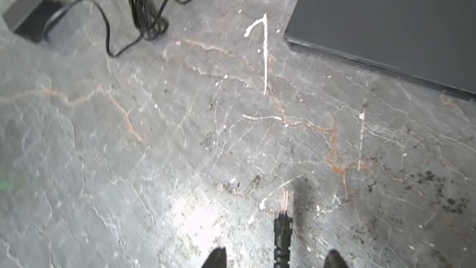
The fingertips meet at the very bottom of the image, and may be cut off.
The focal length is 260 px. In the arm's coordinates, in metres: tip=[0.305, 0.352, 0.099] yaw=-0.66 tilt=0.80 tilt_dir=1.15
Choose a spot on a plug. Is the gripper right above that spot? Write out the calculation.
Plug: at (285, 202)
Where the gripper would land: (301, 233)
Offset right in the picture ≈ -0.011 m
Offset up in the picture ≈ 0.018 m
Picture right, in the arm's axes = (cos(yaw), sin(yaw)) = (cos(-0.66), sin(-0.66)) = (0.790, -0.613)
Picture up, in the arm's axes = (-sin(yaw), cos(yaw)) = (0.613, 0.790)
Move = offset right · picture right + offset up · picture up = -0.011 · (0.790, -0.613) + 0.018 · (0.613, 0.790) = (0.002, 0.021) m
Goal = tip + move = (0.305, 0.352) + (0.002, 0.021) = (0.307, 0.373) m
Distance to move = √(0.002² + 0.021²) = 0.021 m
Lined up (within 0.02 m)? 0.021 ≥ 0.02, so no
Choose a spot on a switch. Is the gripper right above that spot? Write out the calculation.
Switch: at (435, 12)
Where the gripper would land: (301, 233)
Offset right in the picture ≈ 0.095 m
Offset up in the picture ≈ 0.128 m
Picture right, in the arm's axes = (cos(yaw), sin(yaw)) = (cos(-0.66), sin(-0.66)) = (0.790, -0.613)
Picture up, in the arm's axes = (-sin(yaw), cos(yaw)) = (0.613, 0.790)
Move = offset right · picture right + offset up · picture up = 0.095 · (0.790, -0.613) + 0.128 · (0.613, 0.790) = (0.154, 0.043) m
Goal = tip + move = (0.305, 0.352) + (0.154, 0.043) = (0.459, 0.395) m
Distance to move = √(0.154² + 0.043²) = 0.160 m
Lined up (within 0.02 m)? 0.160 ≥ 0.02, so no
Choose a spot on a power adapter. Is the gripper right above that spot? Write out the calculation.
Power adapter: at (30, 12)
Where the gripper would land: (301, 233)
Offset right in the picture ≈ -0.276 m
Offset up in the picture ≈ 0.197 m
Picture right, in the arm's axes = (cos(yaw), sin(yaw)) = (cos(-0.66), sin(-0.66)) = (0.790, -0.613)
Picture up, in the arm's axes = (-sin(yaw), cos(yaw)) = (0.613, 0.790)
Move = offset right · picture right + offset up · picture up = -0.276 · (0.790, -0.613) + 0.197 · (0.613, 0.790) = (-0.097, 0.325) m
Goal = tip + move = (0.305, 0.352) + (-0.097, 0.325) = (0.208, 0.677) m
Distance to move = √((-0.097)² + 0.325²) = 0.339 m
Lined up (within 0.02 m)? 0.339 ≥ 0.02, so no
